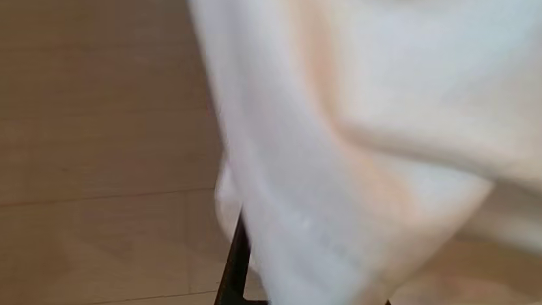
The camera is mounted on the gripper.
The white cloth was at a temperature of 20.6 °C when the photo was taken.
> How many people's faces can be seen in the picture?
There are no faces in the picture.
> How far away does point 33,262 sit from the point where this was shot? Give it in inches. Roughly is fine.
29
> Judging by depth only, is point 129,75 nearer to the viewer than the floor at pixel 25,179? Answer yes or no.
no
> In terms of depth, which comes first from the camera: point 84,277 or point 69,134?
point 84,277
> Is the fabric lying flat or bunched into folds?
Bunched into folds
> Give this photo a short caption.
White cloth above a wood-look surface
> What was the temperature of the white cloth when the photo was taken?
The white cloth was at 20.6 °C.
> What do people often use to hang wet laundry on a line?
Clothes pegs
